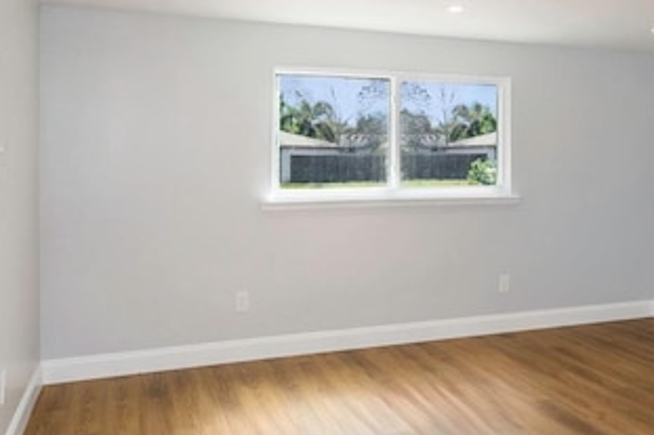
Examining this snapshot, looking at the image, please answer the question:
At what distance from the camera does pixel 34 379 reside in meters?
4.30

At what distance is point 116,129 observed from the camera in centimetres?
455

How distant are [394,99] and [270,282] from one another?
156cm

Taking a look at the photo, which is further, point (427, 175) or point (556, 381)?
point (427, 175)

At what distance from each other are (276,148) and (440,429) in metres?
2.22

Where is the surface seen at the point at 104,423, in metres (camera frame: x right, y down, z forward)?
(-1.10, 1.04, 3.86)

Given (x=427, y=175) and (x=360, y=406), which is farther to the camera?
(x=427, y=175)

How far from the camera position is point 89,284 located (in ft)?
15.0

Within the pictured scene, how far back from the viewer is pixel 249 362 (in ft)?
15.7

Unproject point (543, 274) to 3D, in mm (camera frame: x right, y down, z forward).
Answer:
(1725, 454, 5399)

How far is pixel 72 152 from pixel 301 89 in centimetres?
148

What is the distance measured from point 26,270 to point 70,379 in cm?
96

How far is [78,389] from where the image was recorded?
442 cm

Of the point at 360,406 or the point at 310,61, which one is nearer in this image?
the point at 360,406

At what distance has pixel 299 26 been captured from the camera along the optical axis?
15.7 feet

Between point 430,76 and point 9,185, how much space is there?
114 inches

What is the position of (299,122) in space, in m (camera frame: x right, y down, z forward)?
(-0.17, -0.66, 4.92)

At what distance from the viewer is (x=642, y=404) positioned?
3.69 m

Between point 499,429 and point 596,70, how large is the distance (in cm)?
324

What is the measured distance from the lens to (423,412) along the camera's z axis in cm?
375

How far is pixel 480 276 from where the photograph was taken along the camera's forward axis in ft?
17.2
